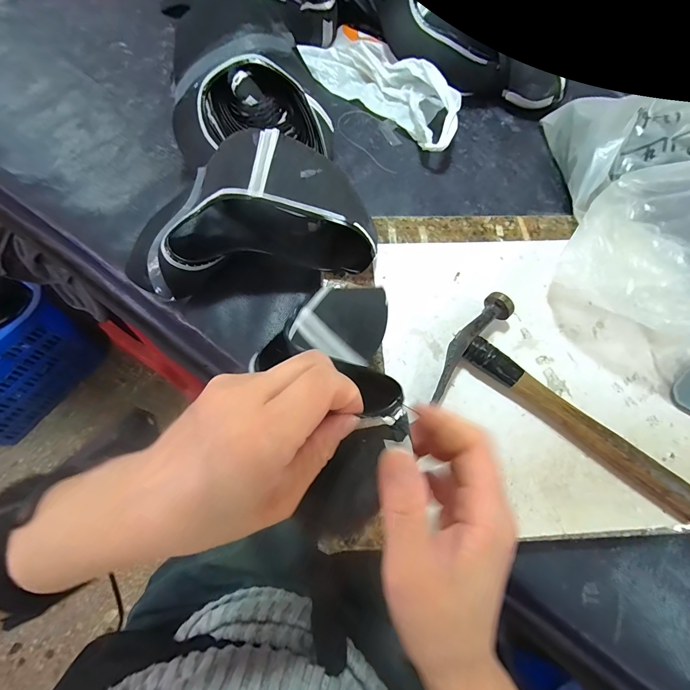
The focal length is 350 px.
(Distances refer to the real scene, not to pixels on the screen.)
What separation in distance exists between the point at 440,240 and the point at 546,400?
0.200m

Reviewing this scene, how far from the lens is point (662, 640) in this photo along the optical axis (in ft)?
0.864

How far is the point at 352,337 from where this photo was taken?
10.74 inches

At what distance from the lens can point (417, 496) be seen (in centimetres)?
15.7

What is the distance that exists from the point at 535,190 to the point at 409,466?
43.6cm

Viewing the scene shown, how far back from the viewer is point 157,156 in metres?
0.449

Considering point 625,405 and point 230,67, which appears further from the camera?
point 230,67

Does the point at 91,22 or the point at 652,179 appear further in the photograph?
the point at 91,22

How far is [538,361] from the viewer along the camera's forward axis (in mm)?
336

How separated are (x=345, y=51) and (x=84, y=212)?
0.414 meters

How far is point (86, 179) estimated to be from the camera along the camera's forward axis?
44.1 centimetres

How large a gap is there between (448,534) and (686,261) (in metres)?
0.379

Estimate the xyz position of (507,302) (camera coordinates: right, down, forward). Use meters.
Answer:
(0.155, -0.041, 0.334)

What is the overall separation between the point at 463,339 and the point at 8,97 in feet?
2.279

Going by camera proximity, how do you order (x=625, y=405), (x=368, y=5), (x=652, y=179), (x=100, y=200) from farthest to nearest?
(x=368, y=5), (x=100, y=200), (x=652, y=179), (x=625, y=405)

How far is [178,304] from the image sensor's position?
1.190 ft

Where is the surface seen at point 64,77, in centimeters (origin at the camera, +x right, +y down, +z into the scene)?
(-41.2, -39.4, 51.4)

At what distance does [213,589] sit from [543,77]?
2.445ft

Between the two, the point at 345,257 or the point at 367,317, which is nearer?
the point at 367,317

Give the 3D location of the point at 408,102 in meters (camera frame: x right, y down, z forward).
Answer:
(0.086, -0.329, 0.474)

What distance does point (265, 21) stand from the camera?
395 mm

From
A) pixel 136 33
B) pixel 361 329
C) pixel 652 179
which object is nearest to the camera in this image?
pixel 361 329

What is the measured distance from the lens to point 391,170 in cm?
45.4
